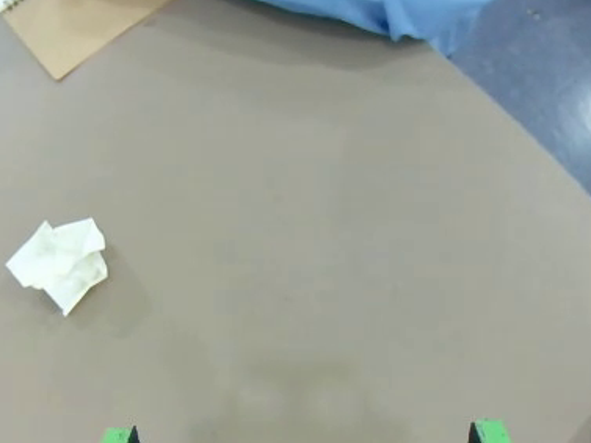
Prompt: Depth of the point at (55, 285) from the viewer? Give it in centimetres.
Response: 43.4cm

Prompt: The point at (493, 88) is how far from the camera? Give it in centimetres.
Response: 156.3cm

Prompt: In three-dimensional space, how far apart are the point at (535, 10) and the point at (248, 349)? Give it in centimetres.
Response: 168.3cm

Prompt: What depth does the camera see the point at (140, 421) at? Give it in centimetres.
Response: 42.2cm

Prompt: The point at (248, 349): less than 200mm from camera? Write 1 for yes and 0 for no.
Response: 0

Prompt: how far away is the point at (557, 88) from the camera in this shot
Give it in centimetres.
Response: 157.6cm

